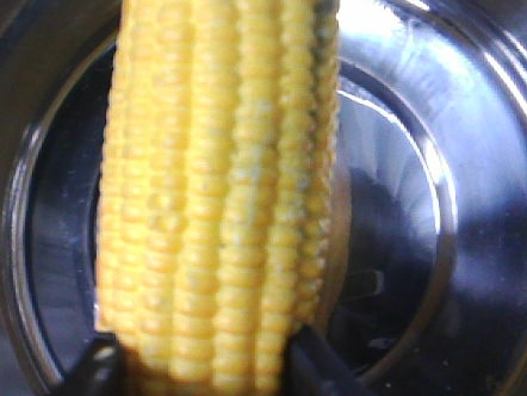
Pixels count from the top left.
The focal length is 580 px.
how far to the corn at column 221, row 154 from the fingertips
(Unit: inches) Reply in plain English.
Close to 1.8 in.

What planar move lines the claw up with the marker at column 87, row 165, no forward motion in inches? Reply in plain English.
No marker in view, so I can't say.

